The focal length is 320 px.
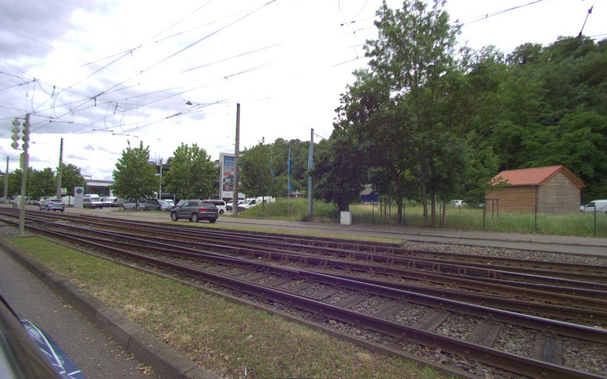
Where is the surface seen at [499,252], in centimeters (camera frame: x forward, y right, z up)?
(995, 632, -197)

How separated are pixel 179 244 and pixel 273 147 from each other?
20964 mm

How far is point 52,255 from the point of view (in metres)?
7.50

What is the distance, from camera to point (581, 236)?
16.5 m

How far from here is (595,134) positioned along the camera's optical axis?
4042 centimetres

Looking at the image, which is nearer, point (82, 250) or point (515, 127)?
point (82, 250)

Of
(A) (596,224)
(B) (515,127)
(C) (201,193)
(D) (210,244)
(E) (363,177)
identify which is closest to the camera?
(D) (210,244)

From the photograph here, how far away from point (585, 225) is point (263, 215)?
2371cm

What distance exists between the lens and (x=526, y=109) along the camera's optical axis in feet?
167

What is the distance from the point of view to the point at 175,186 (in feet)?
118

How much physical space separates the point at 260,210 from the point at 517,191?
2614cm

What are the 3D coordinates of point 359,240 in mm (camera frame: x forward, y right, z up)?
(12090, 2313, -1954)

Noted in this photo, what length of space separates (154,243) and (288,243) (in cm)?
505

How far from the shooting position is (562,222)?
18482 mm

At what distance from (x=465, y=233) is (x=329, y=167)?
36.3 ft

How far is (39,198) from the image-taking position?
2514 inches

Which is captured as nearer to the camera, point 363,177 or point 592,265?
point 592,265

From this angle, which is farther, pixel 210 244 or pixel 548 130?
pixel 548 130

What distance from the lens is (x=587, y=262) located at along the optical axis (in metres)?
8.74

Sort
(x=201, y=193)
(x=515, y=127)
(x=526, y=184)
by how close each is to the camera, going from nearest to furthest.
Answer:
(x=526, y=184) < (x=201, y=193) < (x=515, y=127)

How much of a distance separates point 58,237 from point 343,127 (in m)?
17.7

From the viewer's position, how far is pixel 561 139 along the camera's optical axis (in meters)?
43.7

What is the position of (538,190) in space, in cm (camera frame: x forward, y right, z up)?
(2881, 2194, -16)
